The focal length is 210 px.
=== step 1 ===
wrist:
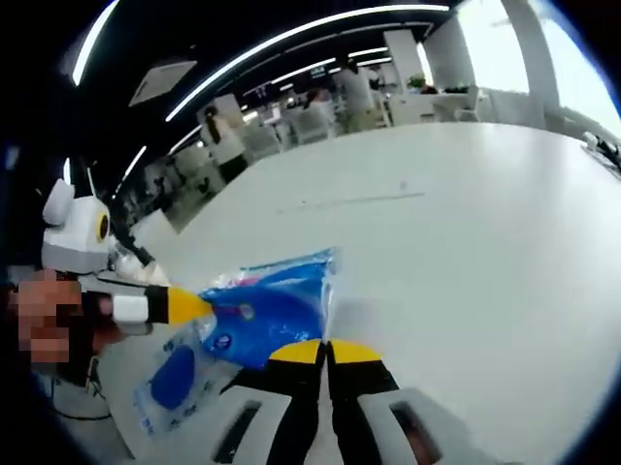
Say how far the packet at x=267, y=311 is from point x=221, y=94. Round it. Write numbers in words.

Four hundred forty-four centimetres.

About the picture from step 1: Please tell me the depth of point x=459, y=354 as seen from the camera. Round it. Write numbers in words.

Twelve centimetres.

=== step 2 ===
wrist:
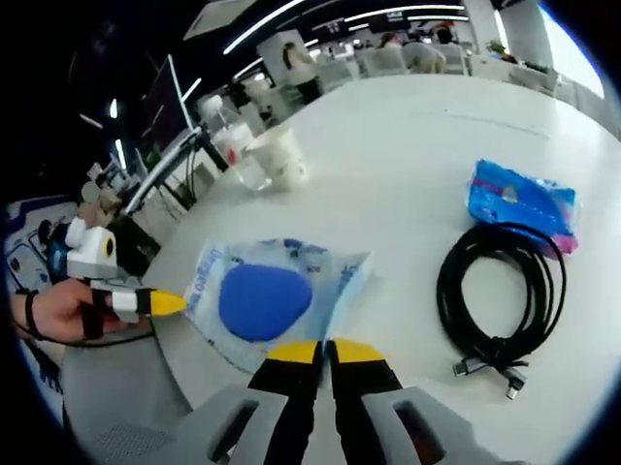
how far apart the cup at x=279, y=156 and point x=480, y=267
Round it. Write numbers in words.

Twenty-five centimetres.

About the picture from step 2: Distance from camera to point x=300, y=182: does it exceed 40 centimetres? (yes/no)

No.

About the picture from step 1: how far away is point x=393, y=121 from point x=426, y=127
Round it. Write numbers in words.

Two hundred twenty-six centimetres.

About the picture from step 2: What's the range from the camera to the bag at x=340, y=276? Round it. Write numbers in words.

Sixteen centimetres.

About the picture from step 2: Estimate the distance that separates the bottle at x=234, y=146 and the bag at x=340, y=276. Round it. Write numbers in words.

Twenty-four centimetres.

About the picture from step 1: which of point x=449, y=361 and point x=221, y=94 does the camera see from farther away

Point x=221, y=94.

